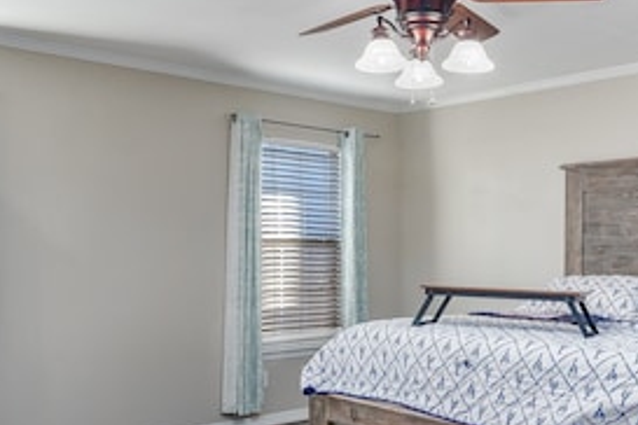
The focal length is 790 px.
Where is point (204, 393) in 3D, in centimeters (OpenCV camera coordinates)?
(-74, 120, 525)

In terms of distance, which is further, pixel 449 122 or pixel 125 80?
pixel 449 122

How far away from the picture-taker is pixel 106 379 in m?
4.85

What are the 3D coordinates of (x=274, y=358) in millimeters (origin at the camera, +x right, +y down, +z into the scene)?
(-303, 1039, 5592)

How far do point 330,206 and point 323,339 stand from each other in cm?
100

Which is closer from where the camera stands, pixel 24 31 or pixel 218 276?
pixel 24 31

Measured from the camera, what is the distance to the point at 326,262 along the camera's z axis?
5.96 m

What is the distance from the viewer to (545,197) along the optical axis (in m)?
5.25

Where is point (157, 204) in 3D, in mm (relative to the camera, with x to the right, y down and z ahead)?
(-995, -41, 5091)

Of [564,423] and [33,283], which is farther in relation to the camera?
[33,283]

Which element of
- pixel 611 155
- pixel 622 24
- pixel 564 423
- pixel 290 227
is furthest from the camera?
pixel 290 227

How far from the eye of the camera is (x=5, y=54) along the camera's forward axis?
4.54 metres

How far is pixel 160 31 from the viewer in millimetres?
4359

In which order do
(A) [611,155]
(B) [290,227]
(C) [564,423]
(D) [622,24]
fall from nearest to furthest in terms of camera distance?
(C) [564,423]
(D) [622,24]
(A) [611,155]
(B) [290,227]

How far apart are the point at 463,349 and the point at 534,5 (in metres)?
1.68

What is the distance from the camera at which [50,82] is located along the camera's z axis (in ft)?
15.4

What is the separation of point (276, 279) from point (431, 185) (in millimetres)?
1431

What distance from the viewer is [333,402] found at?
141 inches

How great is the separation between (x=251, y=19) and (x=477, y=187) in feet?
7.77

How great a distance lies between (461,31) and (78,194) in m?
2.66

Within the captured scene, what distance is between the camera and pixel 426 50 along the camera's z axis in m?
2.96

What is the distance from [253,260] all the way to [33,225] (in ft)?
4.49

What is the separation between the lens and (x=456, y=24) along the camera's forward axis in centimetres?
299
